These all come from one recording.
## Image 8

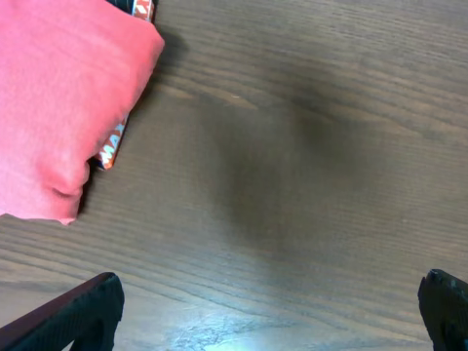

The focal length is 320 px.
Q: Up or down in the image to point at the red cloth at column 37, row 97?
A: Up.
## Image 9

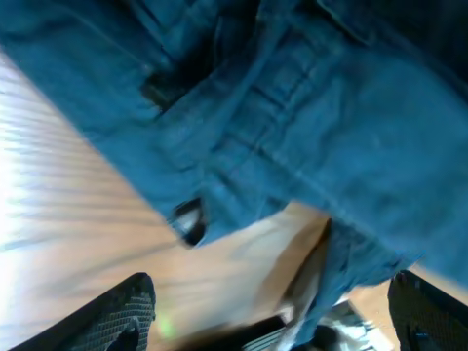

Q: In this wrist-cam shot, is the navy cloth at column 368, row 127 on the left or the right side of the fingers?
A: Right.
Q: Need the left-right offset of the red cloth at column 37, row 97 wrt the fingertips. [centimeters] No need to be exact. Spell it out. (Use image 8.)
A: Left by seventeen centimetres.
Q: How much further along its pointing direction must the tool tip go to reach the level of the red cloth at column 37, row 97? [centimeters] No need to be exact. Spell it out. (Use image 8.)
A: Fifteen centimetres.
